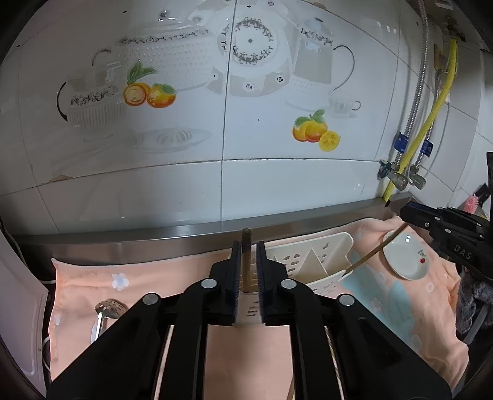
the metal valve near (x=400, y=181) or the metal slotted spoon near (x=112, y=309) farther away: metal valve
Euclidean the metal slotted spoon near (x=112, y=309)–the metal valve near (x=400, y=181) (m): 0.625
